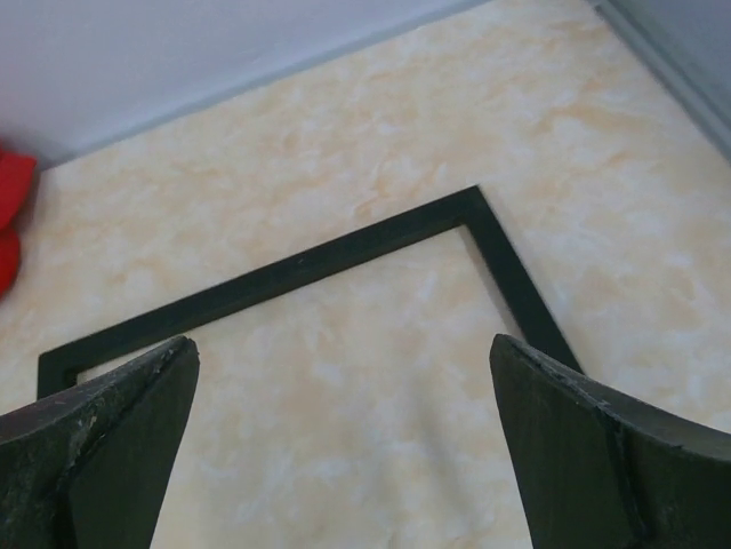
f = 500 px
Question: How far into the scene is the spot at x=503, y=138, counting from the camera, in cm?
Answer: approximately 37.6 cm

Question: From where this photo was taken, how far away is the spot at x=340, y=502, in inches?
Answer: approximately 11.1 in

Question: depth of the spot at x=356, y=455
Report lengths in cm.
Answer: approximately 29.1 cm

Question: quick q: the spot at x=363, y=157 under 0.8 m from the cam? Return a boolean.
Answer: true

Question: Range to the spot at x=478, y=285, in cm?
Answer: approximately 32.5 cm

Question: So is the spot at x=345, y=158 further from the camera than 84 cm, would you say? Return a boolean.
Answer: false

